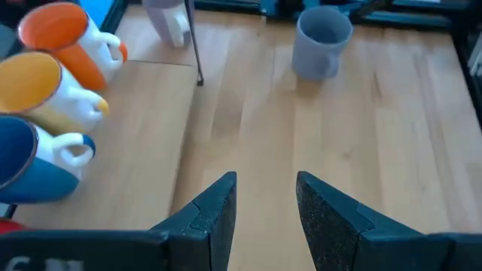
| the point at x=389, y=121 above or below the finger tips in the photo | above |
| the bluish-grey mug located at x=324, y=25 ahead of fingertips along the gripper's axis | 0.37m |
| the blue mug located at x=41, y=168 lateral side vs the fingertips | left |
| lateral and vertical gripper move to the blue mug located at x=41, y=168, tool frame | left by 0.22m, down by 0.06m |
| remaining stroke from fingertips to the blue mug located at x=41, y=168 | 0.13m |
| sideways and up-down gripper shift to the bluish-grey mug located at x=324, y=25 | right by 0.13m, up by 0.09m |
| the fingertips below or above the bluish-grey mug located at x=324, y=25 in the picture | below |
